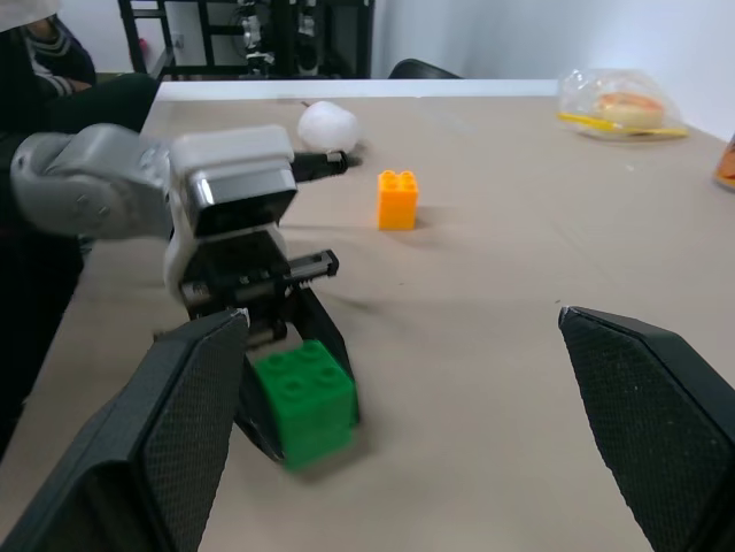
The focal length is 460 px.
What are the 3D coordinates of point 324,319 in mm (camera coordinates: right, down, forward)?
(-20, 23, 243)

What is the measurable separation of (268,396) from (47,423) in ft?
0.390

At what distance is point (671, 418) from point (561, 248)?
0.336 m

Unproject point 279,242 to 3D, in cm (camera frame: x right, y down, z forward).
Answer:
(-4.4, -1.8, 24.1)

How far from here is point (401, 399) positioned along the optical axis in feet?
0.787

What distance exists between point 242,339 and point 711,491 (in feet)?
0.267

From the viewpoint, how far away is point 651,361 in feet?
0.236

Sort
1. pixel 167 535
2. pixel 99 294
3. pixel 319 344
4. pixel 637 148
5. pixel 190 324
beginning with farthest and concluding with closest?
pixel 637 148 → pixel 99 294 → pixel 319 344 → pixel 190 324 → pixel 167 535

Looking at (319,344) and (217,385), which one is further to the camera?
(319,344)

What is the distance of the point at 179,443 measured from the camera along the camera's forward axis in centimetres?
6.6

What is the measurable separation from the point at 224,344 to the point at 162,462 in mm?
28

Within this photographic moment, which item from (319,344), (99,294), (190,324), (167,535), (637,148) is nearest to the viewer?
(167,535)

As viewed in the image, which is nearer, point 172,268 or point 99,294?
point 172,268

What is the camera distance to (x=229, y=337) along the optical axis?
0.288 ft

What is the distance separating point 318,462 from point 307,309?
0.256 ft

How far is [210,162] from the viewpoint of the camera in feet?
0.590

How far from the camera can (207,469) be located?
75mm

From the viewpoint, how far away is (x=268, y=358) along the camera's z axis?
0.206 meters

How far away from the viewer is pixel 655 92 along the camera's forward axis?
2.220ft

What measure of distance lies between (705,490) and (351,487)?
0.528ft

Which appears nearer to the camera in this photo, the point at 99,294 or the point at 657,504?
the point at 657,504

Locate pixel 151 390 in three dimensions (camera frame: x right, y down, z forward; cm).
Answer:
(-3.1, 1.7, 6.5)

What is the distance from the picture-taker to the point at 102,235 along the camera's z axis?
0.259 meters
